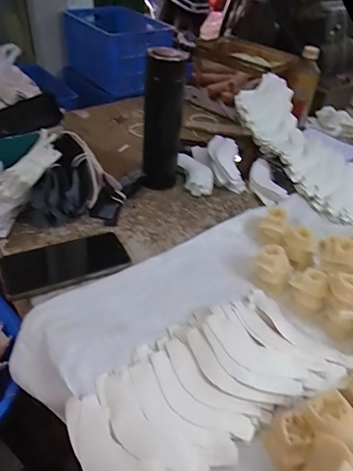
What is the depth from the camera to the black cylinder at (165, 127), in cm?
63.4
